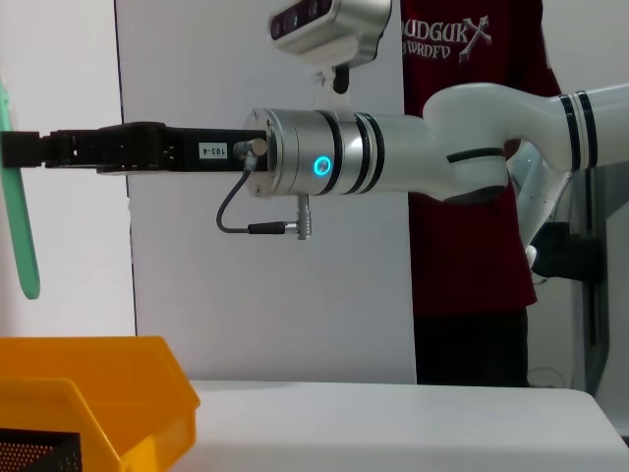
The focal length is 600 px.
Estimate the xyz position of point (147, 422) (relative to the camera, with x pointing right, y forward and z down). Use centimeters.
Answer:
(-14.3, 53.8, 16.4)

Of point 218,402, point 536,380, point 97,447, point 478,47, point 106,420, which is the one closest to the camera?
point 97,447

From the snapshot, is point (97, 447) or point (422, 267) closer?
point (97, 447)

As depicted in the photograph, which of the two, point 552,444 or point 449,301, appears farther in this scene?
point 449,301

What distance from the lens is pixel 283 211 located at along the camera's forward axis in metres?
0.83

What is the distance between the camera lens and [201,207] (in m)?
0.85

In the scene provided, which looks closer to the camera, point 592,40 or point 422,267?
point 422,267

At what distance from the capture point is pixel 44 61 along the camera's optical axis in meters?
0.69

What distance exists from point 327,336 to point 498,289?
0.34 m

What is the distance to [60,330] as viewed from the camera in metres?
0.70

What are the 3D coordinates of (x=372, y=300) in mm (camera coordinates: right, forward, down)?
(89, 820, 85)

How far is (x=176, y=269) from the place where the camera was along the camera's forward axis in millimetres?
859

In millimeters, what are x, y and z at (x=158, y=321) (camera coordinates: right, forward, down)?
(-215, 865, 119)

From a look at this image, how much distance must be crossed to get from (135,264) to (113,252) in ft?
0.17

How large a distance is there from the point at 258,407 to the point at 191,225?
0.28m

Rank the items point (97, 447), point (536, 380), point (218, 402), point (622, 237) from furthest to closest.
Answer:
point (536, 380) > point (622, 237) > point (218, 402) > point (97, 447)

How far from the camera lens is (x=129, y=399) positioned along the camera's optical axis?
0.55 metres

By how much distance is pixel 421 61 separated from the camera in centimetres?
96.0

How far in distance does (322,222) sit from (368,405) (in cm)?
25.6

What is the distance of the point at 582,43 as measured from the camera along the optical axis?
192.5 centimetres

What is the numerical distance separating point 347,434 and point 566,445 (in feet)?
0.68

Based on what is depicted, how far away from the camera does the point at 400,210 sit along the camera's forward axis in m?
0.81

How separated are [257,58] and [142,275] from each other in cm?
34.8
